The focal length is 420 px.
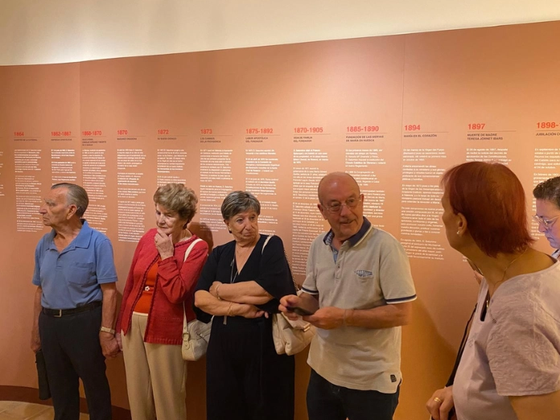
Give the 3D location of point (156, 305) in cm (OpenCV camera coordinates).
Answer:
(-75, 58, 261)

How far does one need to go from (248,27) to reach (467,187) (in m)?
2.41

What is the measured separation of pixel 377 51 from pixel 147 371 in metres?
2.48

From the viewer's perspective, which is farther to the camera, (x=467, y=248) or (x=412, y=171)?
(x=412, y=171)

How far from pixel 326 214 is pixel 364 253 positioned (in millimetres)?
259

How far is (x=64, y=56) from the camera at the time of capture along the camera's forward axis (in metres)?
3.50

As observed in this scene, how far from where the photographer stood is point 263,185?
9.41ft

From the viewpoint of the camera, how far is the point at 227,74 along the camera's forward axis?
9.48 feet

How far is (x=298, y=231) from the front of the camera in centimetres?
280

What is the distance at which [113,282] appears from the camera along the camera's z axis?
2837mm

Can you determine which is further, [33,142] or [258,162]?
[33,142]

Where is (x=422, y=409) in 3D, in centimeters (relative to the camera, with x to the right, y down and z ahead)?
(88, 124, 262)

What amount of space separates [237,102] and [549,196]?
193 centimetres

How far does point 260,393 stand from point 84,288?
135 cm

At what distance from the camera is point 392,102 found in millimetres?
2513

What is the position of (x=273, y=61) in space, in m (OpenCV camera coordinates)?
(-0.04, -0.97, 2.77)

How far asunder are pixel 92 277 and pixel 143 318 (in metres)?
0.47

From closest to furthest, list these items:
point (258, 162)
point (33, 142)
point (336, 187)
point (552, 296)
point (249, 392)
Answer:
1. point (552, 296)
2. point (336, 187)
3. point (249, 392)
4. point (258, 162)
5. point (33, 142)

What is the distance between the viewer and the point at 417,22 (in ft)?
8.39

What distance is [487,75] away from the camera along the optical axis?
91.1 inches

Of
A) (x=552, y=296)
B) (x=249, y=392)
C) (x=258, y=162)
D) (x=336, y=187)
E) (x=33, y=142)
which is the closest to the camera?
(x=552, y=296)

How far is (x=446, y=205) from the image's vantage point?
1084 mm

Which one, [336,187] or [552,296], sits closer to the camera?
[552,296]
